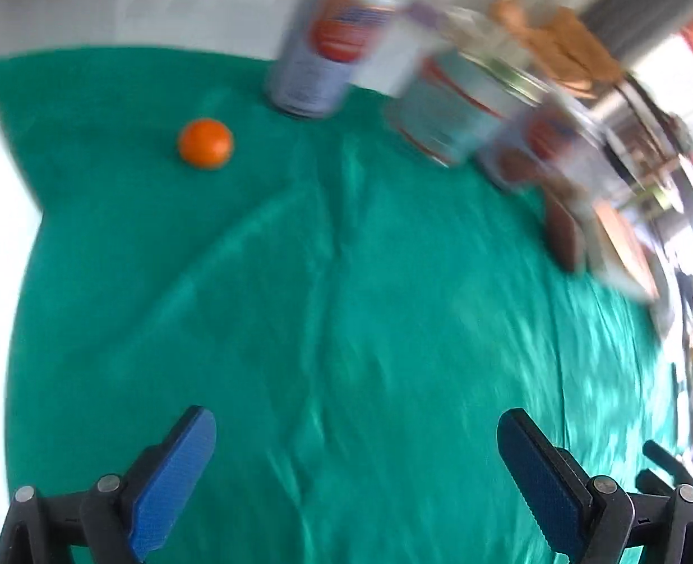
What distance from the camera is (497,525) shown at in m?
0.179

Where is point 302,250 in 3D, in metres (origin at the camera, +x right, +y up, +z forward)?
(-0.025, 0.018, 0.199)

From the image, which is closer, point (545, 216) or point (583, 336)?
point (583, 336)

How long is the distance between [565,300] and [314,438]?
0.888ft

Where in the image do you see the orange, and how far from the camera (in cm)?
(206, 143), 17.8 cm

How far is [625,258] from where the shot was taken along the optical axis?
1.100ft

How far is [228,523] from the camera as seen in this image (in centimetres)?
13.0

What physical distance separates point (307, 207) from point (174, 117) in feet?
0.383

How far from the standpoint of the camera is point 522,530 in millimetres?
185

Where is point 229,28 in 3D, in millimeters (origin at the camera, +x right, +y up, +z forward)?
(-118, 257, 265)

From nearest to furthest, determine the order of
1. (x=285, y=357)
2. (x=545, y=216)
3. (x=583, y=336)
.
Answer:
1. (x=285, y=357)
2. (x=583, y=336)
3. (x=545, y=216)

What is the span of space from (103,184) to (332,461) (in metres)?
0.206

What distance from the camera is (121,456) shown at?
0.403ft

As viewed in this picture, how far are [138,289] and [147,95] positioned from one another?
0.499ft

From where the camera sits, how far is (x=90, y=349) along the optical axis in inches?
5.29

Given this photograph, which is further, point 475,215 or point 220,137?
point 475,215

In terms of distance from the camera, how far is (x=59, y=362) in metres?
0.125

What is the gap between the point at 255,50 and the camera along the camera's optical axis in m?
0.261
